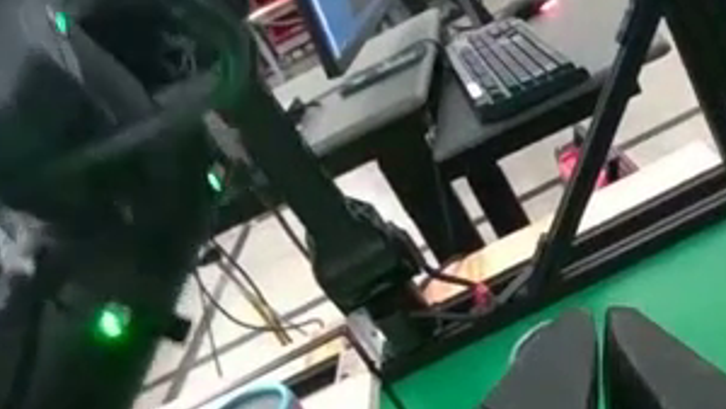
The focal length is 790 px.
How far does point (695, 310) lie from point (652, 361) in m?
0.57

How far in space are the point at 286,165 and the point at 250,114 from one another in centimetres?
5.1

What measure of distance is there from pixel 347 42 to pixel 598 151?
37.8 centimetres

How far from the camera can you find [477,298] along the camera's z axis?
74.9cm

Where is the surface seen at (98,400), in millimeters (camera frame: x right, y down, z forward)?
(-83, 63, 274)

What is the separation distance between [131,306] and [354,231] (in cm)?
41.3

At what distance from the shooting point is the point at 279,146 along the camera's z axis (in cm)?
64.5

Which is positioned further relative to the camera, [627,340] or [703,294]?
[703,294]

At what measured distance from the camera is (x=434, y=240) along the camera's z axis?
43.60 inches

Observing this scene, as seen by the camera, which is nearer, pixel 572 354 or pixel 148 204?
pixel 572 354

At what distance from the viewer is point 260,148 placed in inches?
25.22

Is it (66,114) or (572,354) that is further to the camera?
(66,114)

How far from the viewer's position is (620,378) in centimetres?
8.4

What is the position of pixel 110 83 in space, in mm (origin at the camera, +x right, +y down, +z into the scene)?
(-71, -35, 246)

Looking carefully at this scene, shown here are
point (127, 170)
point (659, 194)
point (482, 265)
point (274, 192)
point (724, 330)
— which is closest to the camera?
point (127, 170)

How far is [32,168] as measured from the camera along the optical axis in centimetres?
23.7

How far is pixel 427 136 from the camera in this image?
3.546ft

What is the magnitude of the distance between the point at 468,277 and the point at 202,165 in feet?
1.84

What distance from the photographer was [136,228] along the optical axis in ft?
0.93

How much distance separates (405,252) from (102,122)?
0.49 meters

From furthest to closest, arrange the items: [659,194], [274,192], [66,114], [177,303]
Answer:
[659,194], [274,192], [177,303], [66,114]

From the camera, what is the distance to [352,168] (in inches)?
42.54

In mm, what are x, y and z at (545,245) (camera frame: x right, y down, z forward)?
(169, 38, 710)
